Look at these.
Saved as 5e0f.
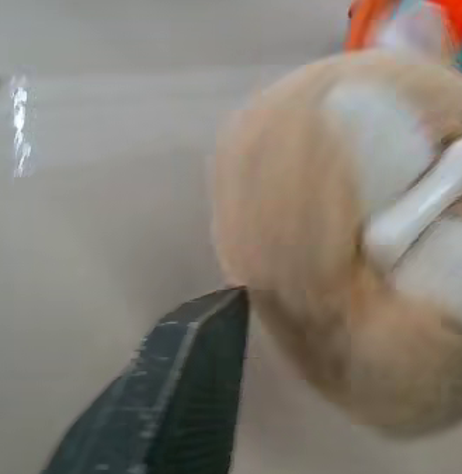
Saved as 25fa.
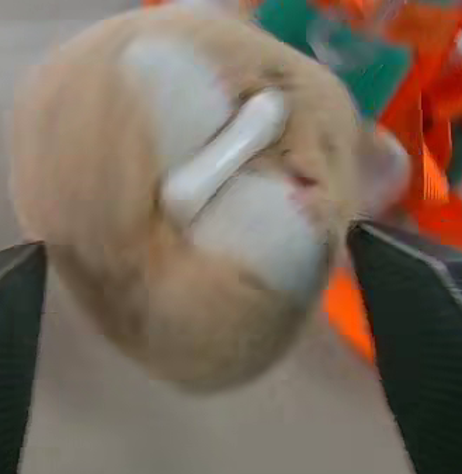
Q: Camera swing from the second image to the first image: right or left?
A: left
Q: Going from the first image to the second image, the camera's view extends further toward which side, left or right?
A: right
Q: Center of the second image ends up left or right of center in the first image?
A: right
